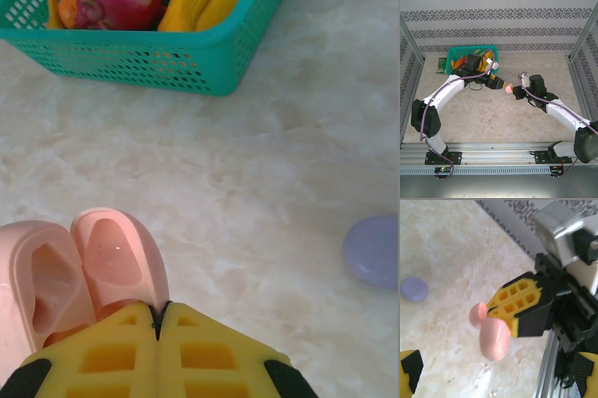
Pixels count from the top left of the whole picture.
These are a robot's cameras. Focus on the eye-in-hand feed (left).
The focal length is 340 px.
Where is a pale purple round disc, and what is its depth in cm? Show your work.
Position in the image: (387, 251)
Edges: (387, 215), (387, 289)
Size in pixels = 289 − 215 = 74 px
True size ≈ 4.9 cm
Depth = focal length × true size ÷ size in pixels = 340 × 4.9 ÷ 74 = 22.5 cm
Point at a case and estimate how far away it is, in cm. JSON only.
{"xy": [54, 277], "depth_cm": 8.5}
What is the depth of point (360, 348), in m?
0.213
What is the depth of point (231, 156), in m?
0.315
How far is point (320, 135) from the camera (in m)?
0.291
